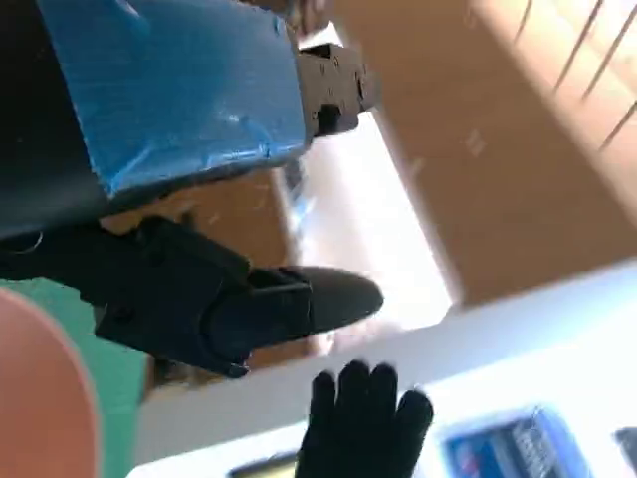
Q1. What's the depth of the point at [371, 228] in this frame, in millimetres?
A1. 2207 mm

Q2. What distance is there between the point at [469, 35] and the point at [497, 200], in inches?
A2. 45.3 in

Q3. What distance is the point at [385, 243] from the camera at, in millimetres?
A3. 2142 mm

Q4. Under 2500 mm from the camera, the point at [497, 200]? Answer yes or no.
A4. Yes

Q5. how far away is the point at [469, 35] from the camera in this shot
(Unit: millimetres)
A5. 2292 mm

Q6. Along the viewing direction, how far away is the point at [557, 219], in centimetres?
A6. 168.1 cm

